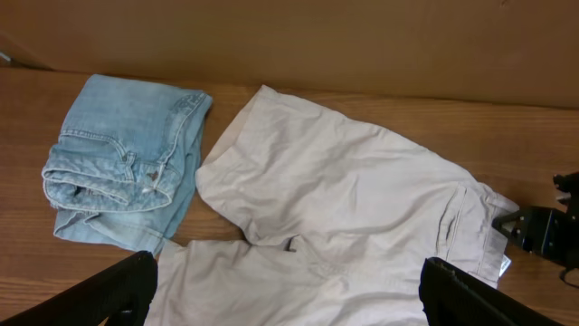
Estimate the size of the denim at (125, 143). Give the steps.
True size ≈ 27.6 cm
Endpoints: (106, 243), (137, 81)
Size in pixels = sqrt((137 - 106)^2 + (243 - 81)^2) = 165 px
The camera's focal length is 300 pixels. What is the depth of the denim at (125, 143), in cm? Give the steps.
Distance = focal length * true size / size in pixels = 300 * 27.6 / 165 = 50.2 cm
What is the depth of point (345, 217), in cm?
51.0
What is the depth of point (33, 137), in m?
0.524
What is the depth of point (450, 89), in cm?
56.4
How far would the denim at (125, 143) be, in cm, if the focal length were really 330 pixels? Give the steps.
Distance = focal length * true size / size in pixels = 330 * 27.6 / 165 = 55.2 cm
